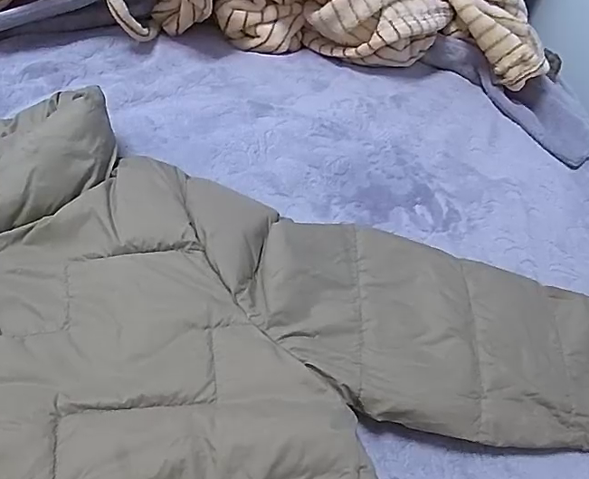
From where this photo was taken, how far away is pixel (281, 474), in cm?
Roughly 30.4 cm.
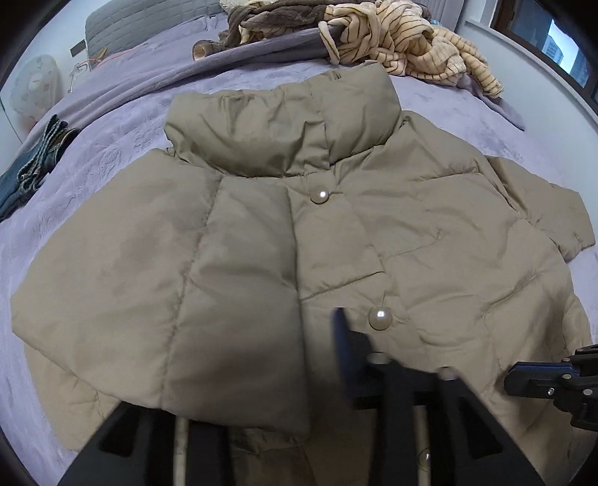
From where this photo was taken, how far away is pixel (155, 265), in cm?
Roughly 10.6 cm.
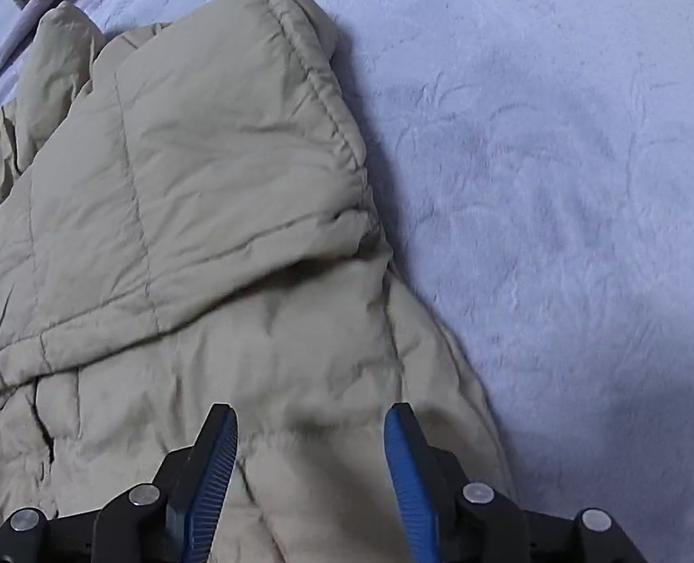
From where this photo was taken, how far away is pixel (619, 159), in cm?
Roughly 15.8 cm.
